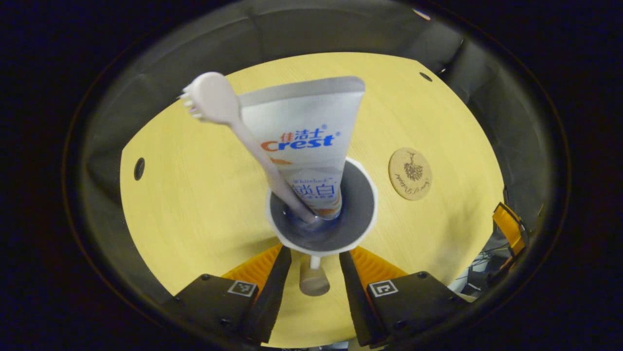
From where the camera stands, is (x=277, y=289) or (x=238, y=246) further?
(x=238, y=246)

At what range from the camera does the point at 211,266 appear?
0.539ft

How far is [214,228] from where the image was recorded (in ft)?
0.59

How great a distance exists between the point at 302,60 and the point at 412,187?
0.35 meters

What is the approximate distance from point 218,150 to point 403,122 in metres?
0.32

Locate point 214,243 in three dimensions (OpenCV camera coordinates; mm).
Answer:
(-139, 106, 175)

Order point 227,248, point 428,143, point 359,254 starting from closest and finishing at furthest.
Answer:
point 359,254, point 227,248, point 428,143

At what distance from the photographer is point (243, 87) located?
0.722ft

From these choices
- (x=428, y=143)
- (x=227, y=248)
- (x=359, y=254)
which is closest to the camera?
(x=359, y=254)

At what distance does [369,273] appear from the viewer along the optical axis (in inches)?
2.99

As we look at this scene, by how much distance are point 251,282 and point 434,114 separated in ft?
1.40

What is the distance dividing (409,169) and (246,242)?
0.876 ft

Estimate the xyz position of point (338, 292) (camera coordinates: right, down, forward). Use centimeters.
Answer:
(3.8, 18.4, 16.3)

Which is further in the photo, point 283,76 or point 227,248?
point 283,76

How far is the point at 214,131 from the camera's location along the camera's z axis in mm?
212

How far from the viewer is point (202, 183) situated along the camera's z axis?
194mm

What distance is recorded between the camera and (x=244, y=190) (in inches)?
7.71

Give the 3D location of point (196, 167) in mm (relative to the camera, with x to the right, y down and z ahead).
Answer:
(-181, -18, 198)

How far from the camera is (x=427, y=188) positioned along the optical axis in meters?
0.20

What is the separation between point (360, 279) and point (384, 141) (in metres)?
0.21

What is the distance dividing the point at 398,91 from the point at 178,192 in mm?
477

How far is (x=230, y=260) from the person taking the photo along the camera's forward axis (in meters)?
0.17
